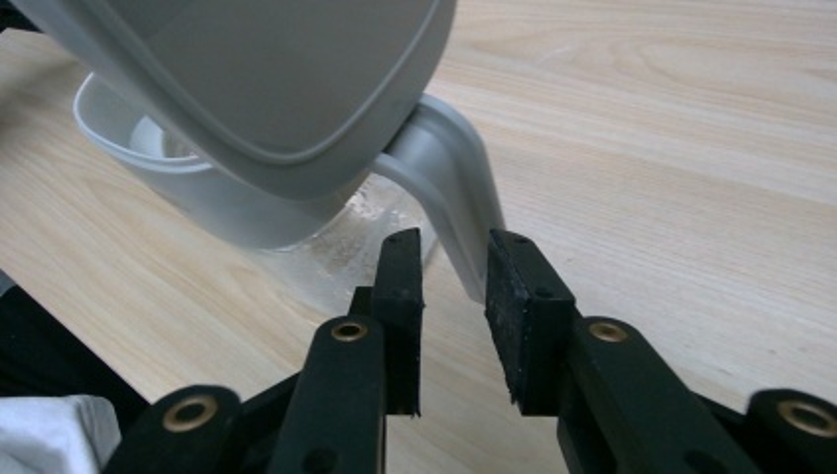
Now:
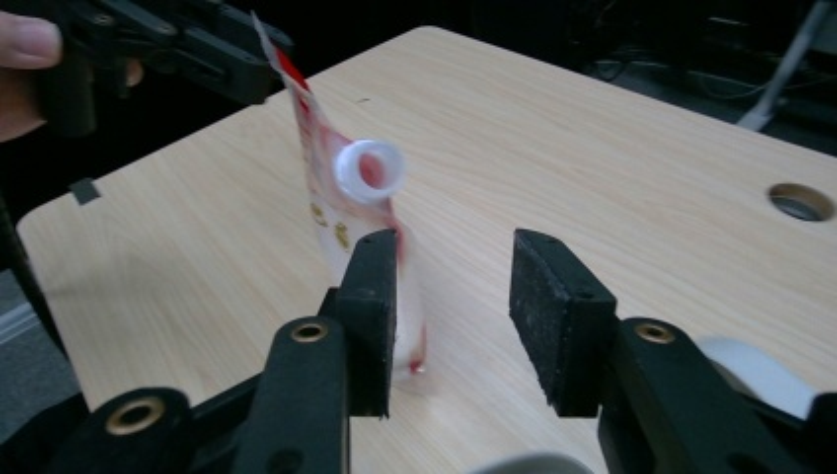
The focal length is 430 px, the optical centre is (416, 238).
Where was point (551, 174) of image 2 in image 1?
out of view
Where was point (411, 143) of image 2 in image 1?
out of view
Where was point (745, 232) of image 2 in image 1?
out of view
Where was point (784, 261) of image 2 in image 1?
out of view
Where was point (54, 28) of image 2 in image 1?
out of view
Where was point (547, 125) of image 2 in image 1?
out of view
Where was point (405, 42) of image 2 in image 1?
out of view
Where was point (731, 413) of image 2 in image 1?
on the gripper
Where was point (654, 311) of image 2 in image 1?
out of view
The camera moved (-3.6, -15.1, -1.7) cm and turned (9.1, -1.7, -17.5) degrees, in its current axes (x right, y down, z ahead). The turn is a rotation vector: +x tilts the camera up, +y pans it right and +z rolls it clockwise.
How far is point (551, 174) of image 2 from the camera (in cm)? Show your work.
Same point in image 1: out of view, so can't triangulate
Estimated depth: about 41.6 cm
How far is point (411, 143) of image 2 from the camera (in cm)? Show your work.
Same point in image 1: out of view, so can't triangulate
Estimated depth: about 46.7 cm
